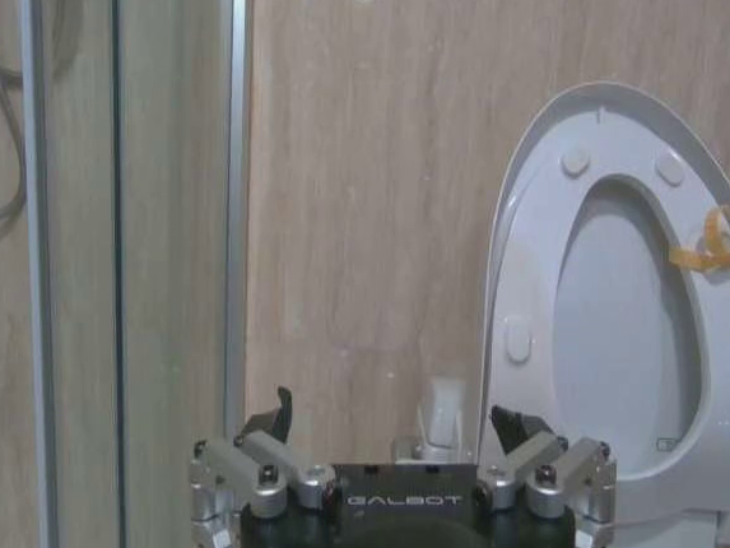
What depth would a depth sensor at the camera report for the spot at pixel <474, 163>? (in metres) Return JSON.
Answer:
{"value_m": 0.781}
What depth would a depth sensor at the camera report for the spot at pixel <12, 102>? (in metres) Return JSON.
Answer:
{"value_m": 0.765}
What depth would a depth sensor at the camera report for the spot at pixel <348, 130>? (in metres) Return JSON.
Answer:
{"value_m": 0.775}
What depth would a depth sensor at the camera report for the spot at pixel <266, 258>? (in metres) Return JSON.
Answer:
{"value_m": 0.785}
